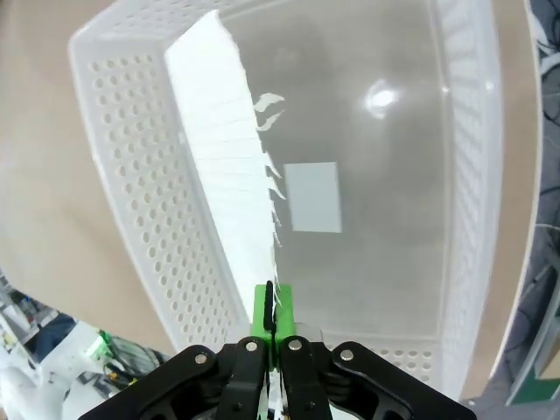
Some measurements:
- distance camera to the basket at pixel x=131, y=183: 0.193 meters.
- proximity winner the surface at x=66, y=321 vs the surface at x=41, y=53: The surface at x=41, y=53.
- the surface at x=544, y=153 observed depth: 0.778 meters.
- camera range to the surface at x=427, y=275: 0.204 meters.
